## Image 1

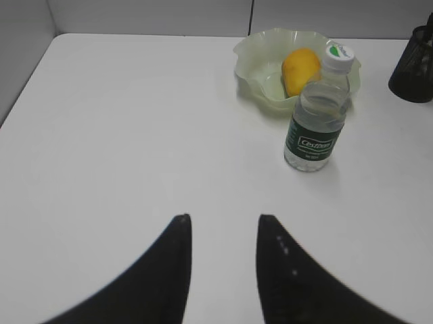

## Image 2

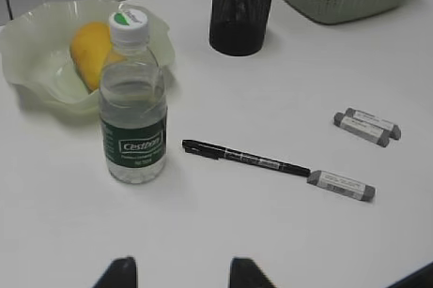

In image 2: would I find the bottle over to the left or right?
left
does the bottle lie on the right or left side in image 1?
right
